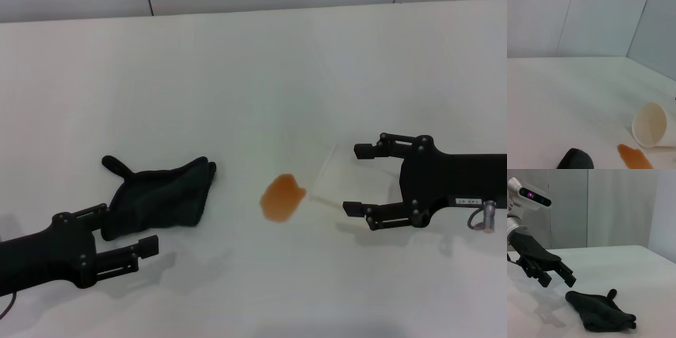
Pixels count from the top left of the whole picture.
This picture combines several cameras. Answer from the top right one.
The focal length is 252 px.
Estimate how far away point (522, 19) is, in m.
0.535
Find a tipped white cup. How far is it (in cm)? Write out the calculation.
Pixel: (661, 126)
Edges: (653, 147), (671, 112)
Apparent size = sqrt((671 - 653)**2 + (147 - 112)**2) = 39 px
True size ~ 6.3 cm
Distance from the camera = focal length * true size / apparent size = 252 * 6.3 / 39 = 40.7 cm
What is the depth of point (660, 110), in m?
0.408
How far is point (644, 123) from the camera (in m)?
0.427
